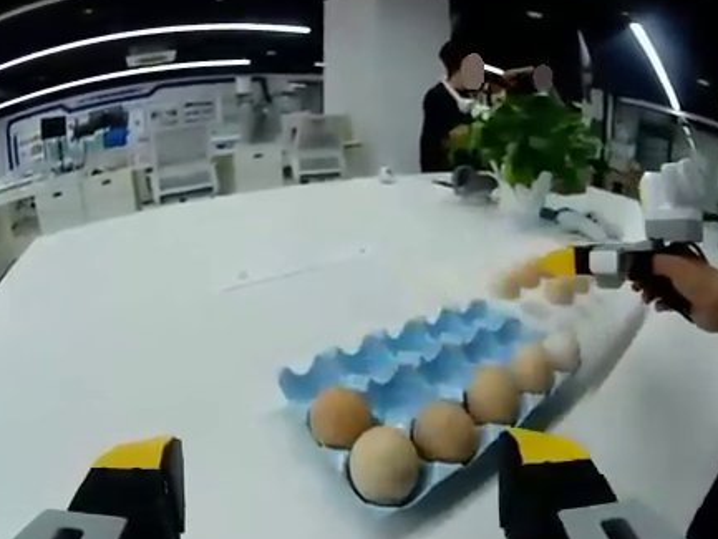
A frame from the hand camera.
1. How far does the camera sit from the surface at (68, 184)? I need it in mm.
1760 millimetres
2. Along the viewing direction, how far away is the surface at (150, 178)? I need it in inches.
84.3 inches
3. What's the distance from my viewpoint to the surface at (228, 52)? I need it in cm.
507.8 centimetres
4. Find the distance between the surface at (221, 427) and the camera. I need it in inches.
9.4 inches
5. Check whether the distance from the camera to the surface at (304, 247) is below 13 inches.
No
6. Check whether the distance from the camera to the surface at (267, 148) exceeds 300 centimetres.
No
